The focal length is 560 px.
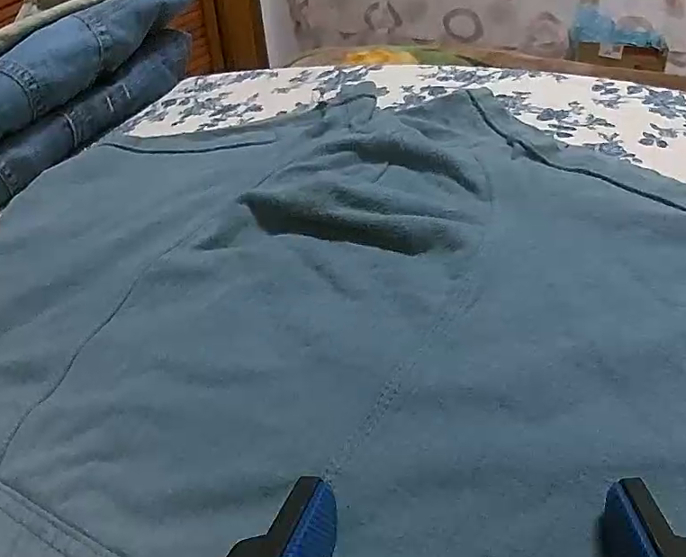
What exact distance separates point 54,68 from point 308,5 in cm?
215.6

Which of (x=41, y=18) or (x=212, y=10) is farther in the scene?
(x=212, y=10)

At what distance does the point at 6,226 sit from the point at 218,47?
1.271 meters

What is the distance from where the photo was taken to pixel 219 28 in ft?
4.654

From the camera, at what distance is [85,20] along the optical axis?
42.5 centimetres

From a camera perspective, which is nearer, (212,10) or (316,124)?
(316,124)

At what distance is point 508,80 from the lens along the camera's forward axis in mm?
407

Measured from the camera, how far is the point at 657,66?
1586 millimetres

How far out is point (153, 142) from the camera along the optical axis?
389mm

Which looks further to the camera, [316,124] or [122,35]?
[122,35]

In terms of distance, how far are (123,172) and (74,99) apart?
0.451 ft

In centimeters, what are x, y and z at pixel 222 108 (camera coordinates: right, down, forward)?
(-10.2, -13.9, 44.9)

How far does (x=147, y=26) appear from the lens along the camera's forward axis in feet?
1.524

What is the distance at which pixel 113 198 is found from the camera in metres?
0.321

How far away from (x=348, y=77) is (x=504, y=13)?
1.789m

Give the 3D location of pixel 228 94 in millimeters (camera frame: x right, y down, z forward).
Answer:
(-106, -162, 482)

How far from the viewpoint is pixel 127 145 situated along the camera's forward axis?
39.6cm
